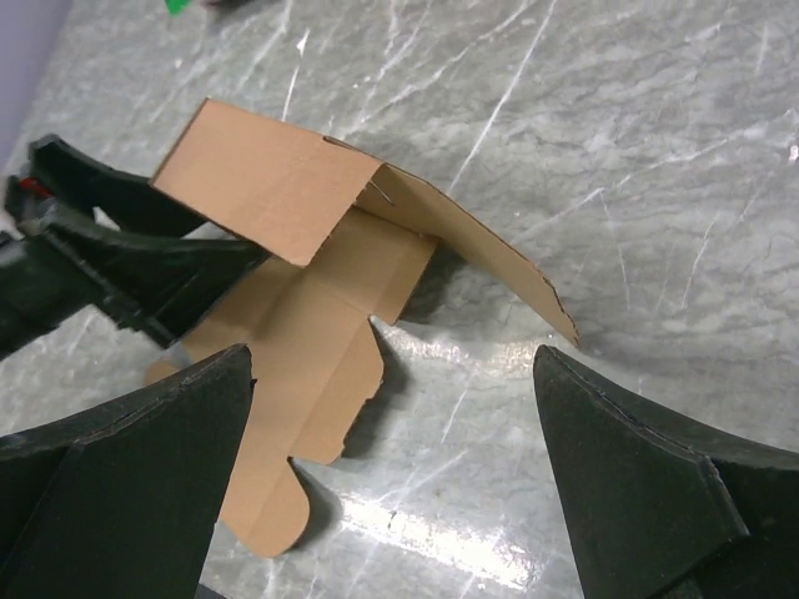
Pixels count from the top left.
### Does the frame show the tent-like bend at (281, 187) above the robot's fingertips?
Yes.

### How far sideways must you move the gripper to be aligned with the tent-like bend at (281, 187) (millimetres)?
53 mm left, more or less.

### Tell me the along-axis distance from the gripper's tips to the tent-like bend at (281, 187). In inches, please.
Around 4 in to go.

